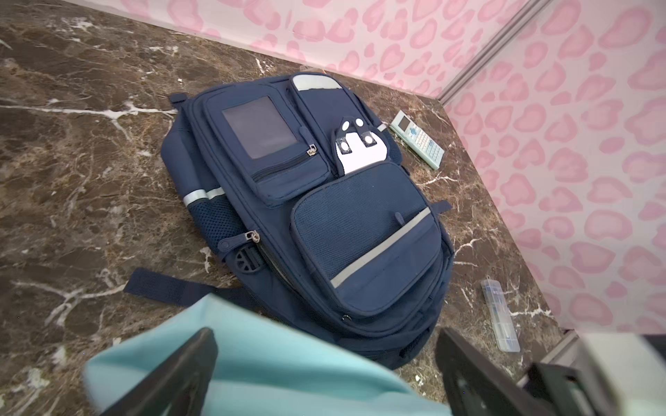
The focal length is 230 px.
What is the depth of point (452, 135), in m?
0.74
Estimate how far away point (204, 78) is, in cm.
40.0
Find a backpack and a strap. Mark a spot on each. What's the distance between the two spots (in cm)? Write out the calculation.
Backpack: at (306, 204), depth ≈ 28.0 cm
Strap: at (151, 285), depth ≈ 25.3 cm
Offset across the image ≈ 18.5 cm
Depth offset = 28.0 − 25.3 = 2.7 cm
Distance = √(offset across the image² + depth offset²) = √(18.5² + 2.7²) = 18.7 cm
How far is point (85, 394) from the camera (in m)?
0.20
